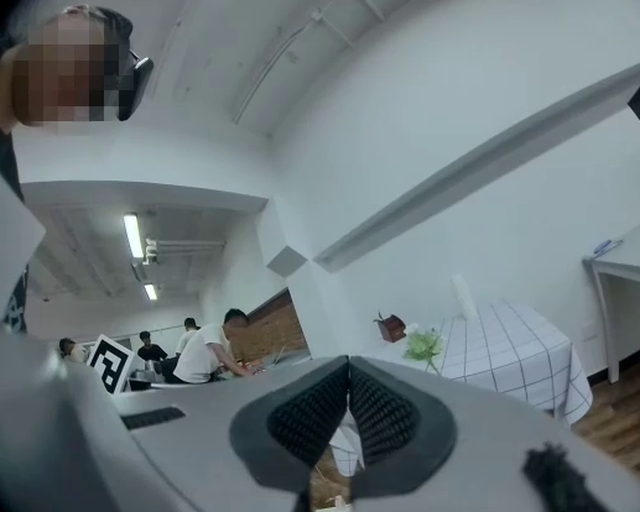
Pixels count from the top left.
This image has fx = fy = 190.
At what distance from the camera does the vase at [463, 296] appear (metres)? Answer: about 0.646 metres
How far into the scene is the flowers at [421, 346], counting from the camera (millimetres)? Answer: about 516 millimetres
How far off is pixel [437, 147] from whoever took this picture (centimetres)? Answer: about 78.2 centimetres
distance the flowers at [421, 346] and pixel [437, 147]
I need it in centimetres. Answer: about 96.4 centimetres
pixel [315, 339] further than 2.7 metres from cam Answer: no
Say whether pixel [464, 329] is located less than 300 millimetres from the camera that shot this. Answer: no
